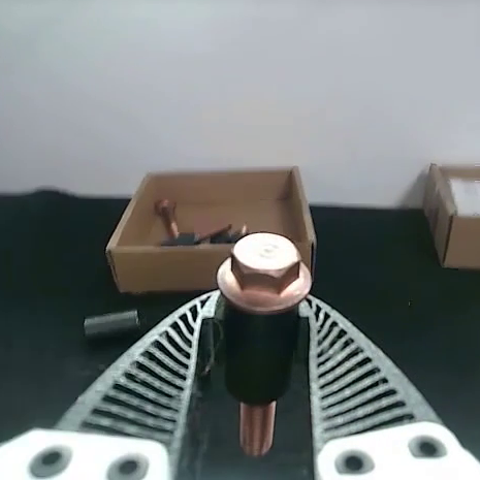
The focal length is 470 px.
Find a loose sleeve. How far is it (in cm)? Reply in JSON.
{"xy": [113, 321], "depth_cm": 32.9}
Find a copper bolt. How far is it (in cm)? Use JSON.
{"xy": [264, 266], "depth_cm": 11.1}
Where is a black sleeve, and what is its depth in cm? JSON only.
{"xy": [258, 350], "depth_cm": 11.8}
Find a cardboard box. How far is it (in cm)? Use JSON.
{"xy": [134, 261], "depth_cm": 35.8}
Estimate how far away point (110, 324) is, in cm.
32.7
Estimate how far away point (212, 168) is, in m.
0.496
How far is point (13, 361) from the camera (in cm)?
33.2
